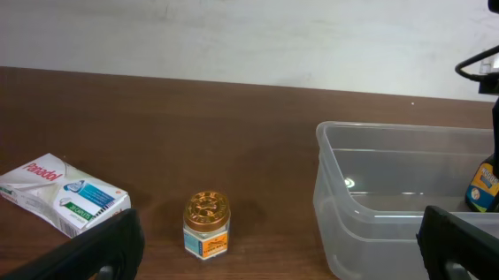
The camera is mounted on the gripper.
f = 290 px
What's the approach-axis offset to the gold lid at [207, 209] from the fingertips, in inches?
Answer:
Approx. 4.6in.
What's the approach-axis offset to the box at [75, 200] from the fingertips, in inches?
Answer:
Approx. 5.0in.
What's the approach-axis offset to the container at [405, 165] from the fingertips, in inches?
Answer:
Approx. 8.6in.
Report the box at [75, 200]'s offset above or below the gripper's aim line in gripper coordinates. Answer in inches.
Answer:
The up/down offset of the box at [75, 200] from the tool axis, in the gripper's frame, is 4.1in down.
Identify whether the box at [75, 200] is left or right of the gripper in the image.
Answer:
I'd say left.
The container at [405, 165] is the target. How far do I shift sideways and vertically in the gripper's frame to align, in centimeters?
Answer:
In the tool frame, pointing the fingers straight at the container at [405, 165] calls for a shift of 14.7cm to the right and 12.8cm down.
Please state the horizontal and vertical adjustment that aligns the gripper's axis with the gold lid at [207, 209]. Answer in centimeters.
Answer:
The in-plane displacement from the gripper axis to the gold lid at [207, 209] amounts to 6.5cm to the left and 10.4cm down.
